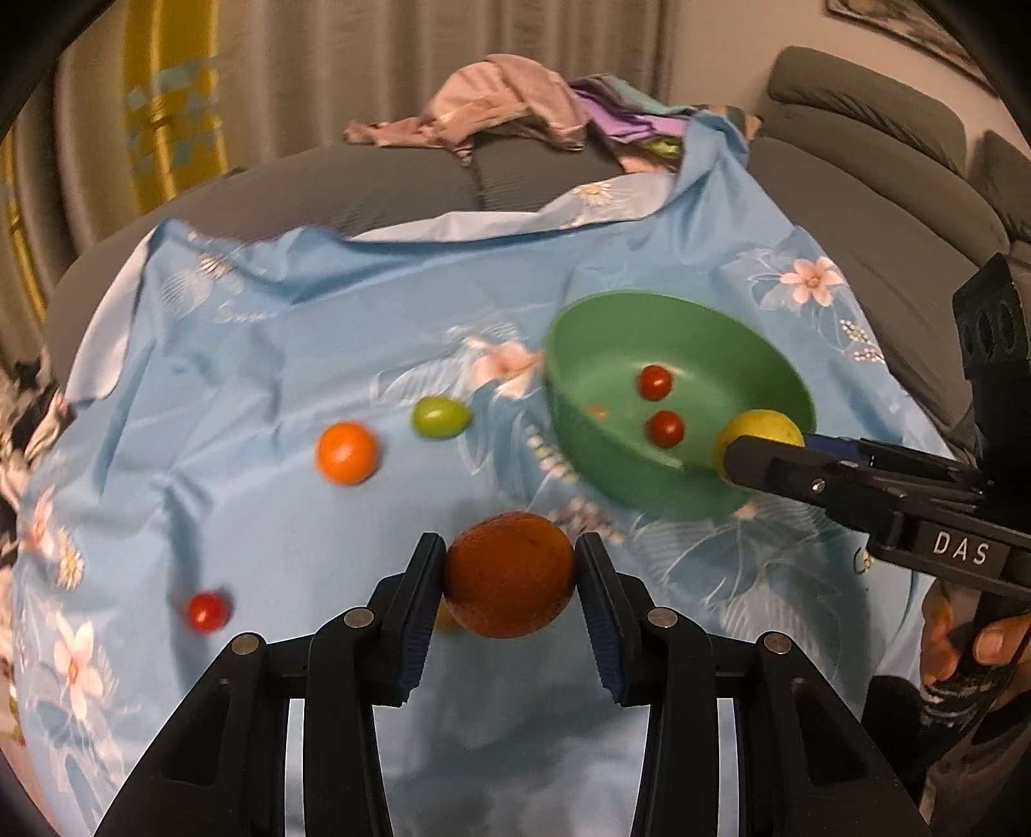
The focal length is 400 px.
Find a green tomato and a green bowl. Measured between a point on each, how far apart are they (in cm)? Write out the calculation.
Green tomato: pixel (438, 416), depth ≈ 28.9 cm
Green bowl: pixel (599, 344), depth ≈ 33.3 cm
Gap in the image plane ≈ 14.6 cm
Depth gap = 33.3 − 28.9 = 4.4 cm
Straight-line distance = √(gap in the image plane² + depth gap²) = √(14.6² + 4.4²) = 15.2 cm
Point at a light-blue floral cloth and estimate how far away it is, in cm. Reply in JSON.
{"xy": [184, 481], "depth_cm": 23.4}
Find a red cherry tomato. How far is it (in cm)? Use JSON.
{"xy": [653, 382], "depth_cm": 32.4}
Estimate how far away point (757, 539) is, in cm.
24.1
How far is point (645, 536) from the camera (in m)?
0.247
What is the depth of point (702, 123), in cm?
48.3
